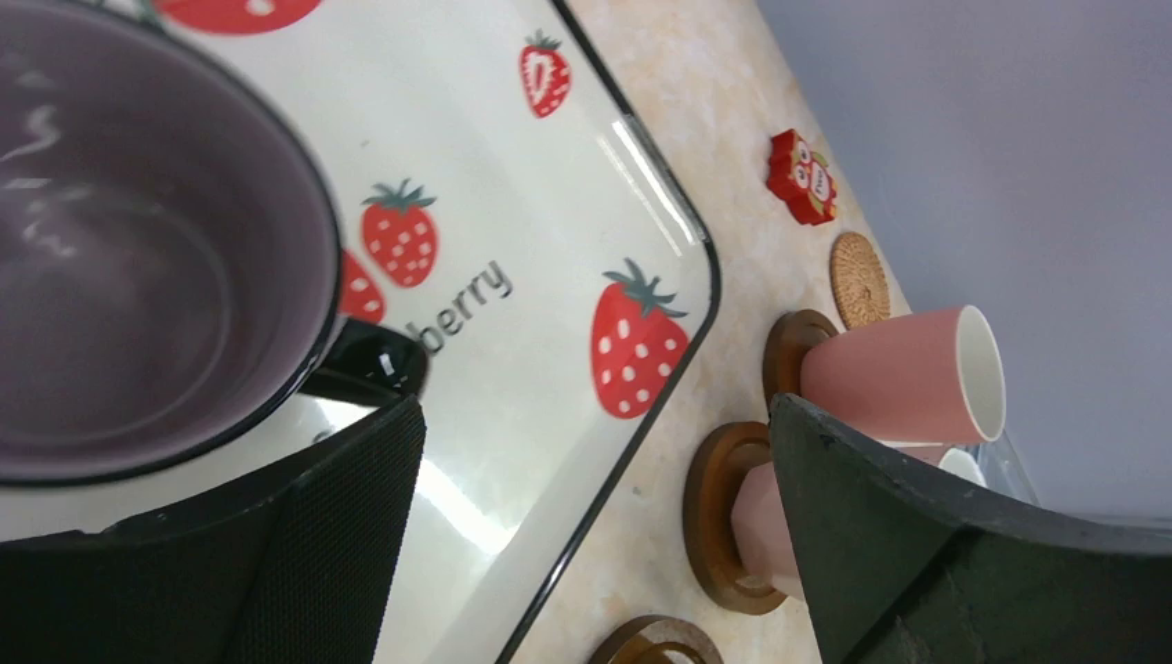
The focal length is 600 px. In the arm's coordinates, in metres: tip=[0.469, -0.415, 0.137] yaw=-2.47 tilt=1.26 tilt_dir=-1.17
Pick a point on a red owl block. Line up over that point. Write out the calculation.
Red owl block: at (799, 183)
Spot straight below the gripper: (415, 444)
Error right in the picture ≈ 0.267 m
Error up in the picture ≈ 0.208 m
Picture right, in the arm's axes = (cos(yaw), sin(yaw)) = (cos(-2.47), sin(-2.47)) = (-0.783, -0.622)
Picture up, in the arm's axes = (-sin(yaw), cos(yaw)) = (0.622, -0.783)
Move = error right × picture right + error up × picture up = 0.267 × (-0.783, -0.622) + 0.208 × (0.622, -0.783) = (-0.080, -0.329) m
New position = tip + move = (0.469, -0.415) + (-0.080, -0.329) = (0.389, -0.744) m
Distance to move = √((-0.080)² + (-0.329)²) = 0.339 m
Lined up before the move (within 0.02 m)? 0.339 ≥ 0.02, so no
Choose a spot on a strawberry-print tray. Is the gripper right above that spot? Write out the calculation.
Strawberry-print tray: at (531, 256)
Spot straight below the gripper: (415, 444)
Error right in the picture ≈ 0.047 m
Error up in the picture ≈ 0.091 m
Picture right, in the arm's axes = (cos(yaw), sin(yaw)) = (cos(-2.47), sin(-2.47)) = (-0.783, -0.622)
Picture up, in the arm's axes = (-sin(yaw), cos(yaw)) = (0.622, -0.783)
Move = error right × picture right + error up × picture up = 0.047 × (-0.783, -0.622) + 0.091 × (0.622, -0.783) = (0.020, -0.100) m
New position = tip + move = (0.469, -0.415) + (0.020, -0.100) = (0.489, -0.515) m
Distance to move = √(0.020² + (-0.100)²) = 0.102 m
Lined up (within 0.02 m)? 0.102 ≥ 0.02, so no
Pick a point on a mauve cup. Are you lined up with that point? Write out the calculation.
Mauve cup: at (173, 325)
Spot straight below the gripper: (415, 444)
Error right in the picture ≈ -0.084 m
Error up in the picture ≈ 0.030 m
Picture right, in the arm's axes = (cos(yaw), sin(yaw)) = (cos(-2.47), sin(-2.47)) = (-0.783, -0.622)
Picture up, in the arm's axes = (-sin(yaw), cos(yaw)) = (0.622, -0.783)
Move = error right × picture right + error up × picture up = -0.084 × (-0.783, -0.622) + 0.030 × (0.622, -0.783) = (0.084, 0.029) m
New position = tip + move = (0.469, -0.415) + (0.084, 0.029) = (0.553, -0.386) m
Distance to move = √(0.084² + 0.029²) = 0.089 m
Lined up (within 0.02 m)? 0.089 ≥ 0.02, so no
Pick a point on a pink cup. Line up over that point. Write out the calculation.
Pink cup: at (905, 376)
Spot straight below the gripper: (415, 444)
Error right in the picture ≈ 0.262 m
Error up in the picture ≈ 0.052 m
Picture right, in the arm's axes = (cos(yaw), sin(yaw)) = (cos(-2.47), sin(-2.47)) = (-0.783, -0.622)
Picture up, in the arm's axes = (-sin(yaw), cos(yaw)) = (0.622, -0.783)
Move = error right × picture right + error up × picture up = 0.262 × (-0.783, -0.622) + 0.052 × (0.622, -0.783) = (-0.173, -0.204) m
New position = tip + move = (0.469, -0.415) + (-0.173, -0.204) = (0.296, -0.619) m
Distance to move = √((-0.173)² + (-0.204)²) = 0.267 m
Lined up before the move (within 0.02 m)? 0.267 ≥ 0.02, so no
